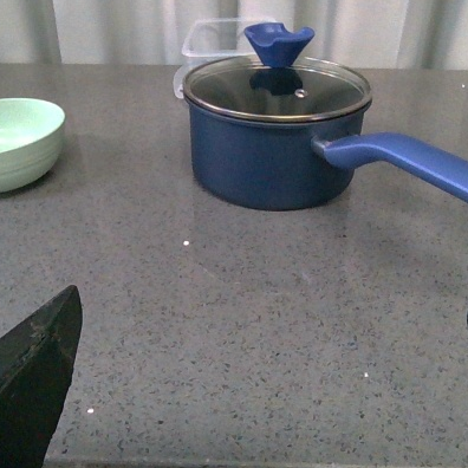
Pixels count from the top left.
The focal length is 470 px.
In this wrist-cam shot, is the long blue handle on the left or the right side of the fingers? right
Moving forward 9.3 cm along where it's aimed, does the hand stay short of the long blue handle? yes
